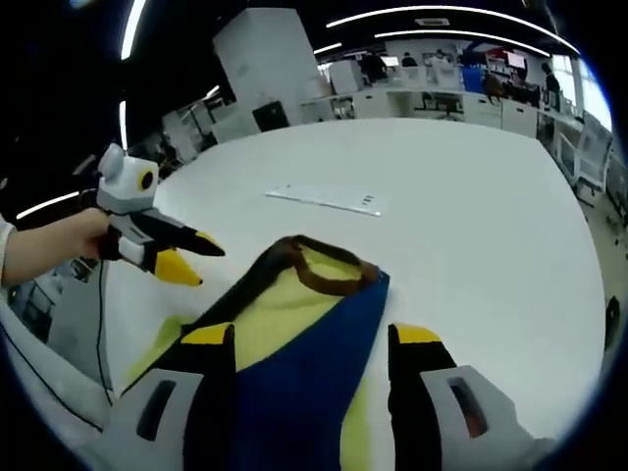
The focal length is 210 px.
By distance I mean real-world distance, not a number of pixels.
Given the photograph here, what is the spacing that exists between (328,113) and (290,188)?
2791 mm

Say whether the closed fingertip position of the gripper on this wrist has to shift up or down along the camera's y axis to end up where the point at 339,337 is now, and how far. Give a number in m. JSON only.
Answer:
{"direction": "down", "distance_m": 0.037}

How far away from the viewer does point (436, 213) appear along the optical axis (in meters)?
0.272

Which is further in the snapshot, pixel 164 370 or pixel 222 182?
pixel 222 182

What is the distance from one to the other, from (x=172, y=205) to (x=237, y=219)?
1.813 ft

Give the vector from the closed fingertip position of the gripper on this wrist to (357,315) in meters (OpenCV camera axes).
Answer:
(0.032, 0.019, 0.053)

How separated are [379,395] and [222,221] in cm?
45.4

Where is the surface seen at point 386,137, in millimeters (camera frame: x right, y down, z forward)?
(227, -296, 549)

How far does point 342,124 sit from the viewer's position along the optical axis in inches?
31.58

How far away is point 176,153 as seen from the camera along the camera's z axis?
4.452 metres

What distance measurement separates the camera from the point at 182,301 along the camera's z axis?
299 millimetres

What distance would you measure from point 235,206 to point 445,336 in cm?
49.2

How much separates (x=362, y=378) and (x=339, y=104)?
361.4 centimetres

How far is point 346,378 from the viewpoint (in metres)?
0.145

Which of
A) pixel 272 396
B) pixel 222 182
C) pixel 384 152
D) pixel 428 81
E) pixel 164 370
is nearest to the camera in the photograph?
pixel 164 370

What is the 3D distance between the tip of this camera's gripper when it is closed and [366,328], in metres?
0.066

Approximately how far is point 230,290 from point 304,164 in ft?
1.355

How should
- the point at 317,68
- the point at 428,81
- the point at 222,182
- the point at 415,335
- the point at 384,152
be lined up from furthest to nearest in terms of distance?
the point at 317,68 > the point at 428,81 > the point at 222,182 > the point at 384,152 > the point at 415,335

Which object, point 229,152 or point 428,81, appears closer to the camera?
point 229,152

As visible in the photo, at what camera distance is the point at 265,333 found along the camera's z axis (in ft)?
0.707

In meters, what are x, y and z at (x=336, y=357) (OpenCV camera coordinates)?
(0.022, 0.108, 0.162)

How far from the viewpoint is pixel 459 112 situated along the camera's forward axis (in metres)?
2.683

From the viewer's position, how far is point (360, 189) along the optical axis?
1.226 feet

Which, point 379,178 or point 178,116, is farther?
point 178,116

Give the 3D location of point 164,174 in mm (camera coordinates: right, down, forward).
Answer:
(-3855, -1627, 4318)

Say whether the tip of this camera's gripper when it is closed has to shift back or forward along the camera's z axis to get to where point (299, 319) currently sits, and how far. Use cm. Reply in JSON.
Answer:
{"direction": "forward", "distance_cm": 9.0}

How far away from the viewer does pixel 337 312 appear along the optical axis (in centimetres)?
18.9
